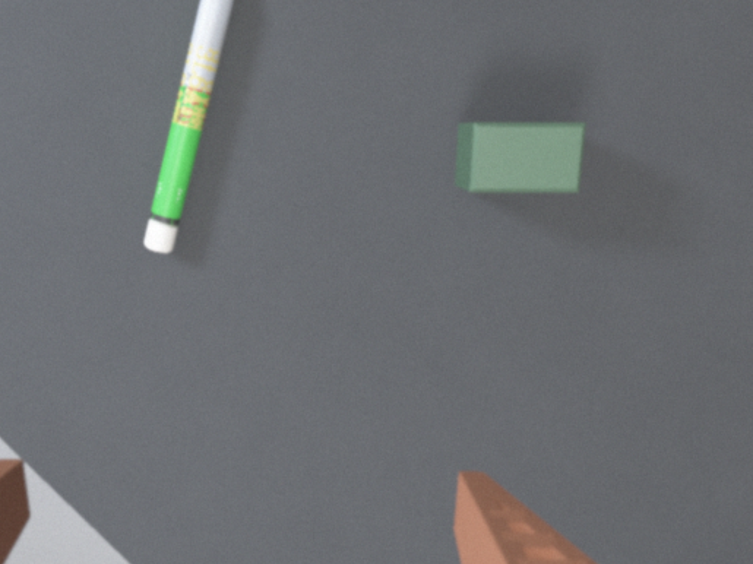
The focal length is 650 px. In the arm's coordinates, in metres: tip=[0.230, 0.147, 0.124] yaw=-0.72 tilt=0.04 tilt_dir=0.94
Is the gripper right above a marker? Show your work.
Marker: pixel (192, 107)
Where the gripper would land: (295, 279)
Offset right in the picture ≈ -0.038 m
Offset up in the picture ≈ 0.068 m
Picture right, in the arm's axes = (cos(yaw), sin(yaw)) = (cos(-0.72), sin(-0.72)) = (0.752, -0.659)
Picture up, in the arm's axes = (-sin(yaw), cos(yaw)) = (0.659, 0.752)
Move = offset right × picture right + offset up × picture up = -0.038 × (0.752, -0.659) + 0.068 × (0.659, 0.752) = (0.016, 0.076) m
Goal = tip + move = (0.230, 0.147) + (0.016, 0.076) = (0.246, 0.223) m
Distance to move = √(0.016² + 0.076²) = 0.078 m
Lined up (within 0.02 m)? 0.078 ≥ 0.02, so no
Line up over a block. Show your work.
Block: pixel (519, 157)
Where the gripper would land: (295, 279)
Offset right in the picture ≈ 0.078 m
Offset up in the picture ≈ 0.052 m
Picture right, in the arm's axes = (cos(yaw), sin(yaw)) = (cos(-0.72), sin(-0.72)) = (0.752, -0.659)
Picture up, in the arm's axes = (-sin(yaw), cos(yaw)) = (0.659, 0.752)
Move = offset right × picture right + offset up × picture up = 0.078 × (0.752, -0.659) + 0.052 × (0.659, 0.752) = (0.093, -0.012) m
Goal = tip + move = (0.230, 0.147) + (0.093, -0.012) = (0.323, 0.135) m
Distance to move = √(0.093² + (-0.012)²) = 0.094 m
Lined up to begin with (within 0.02 m)? 0.094 ≥ 0.02, so no
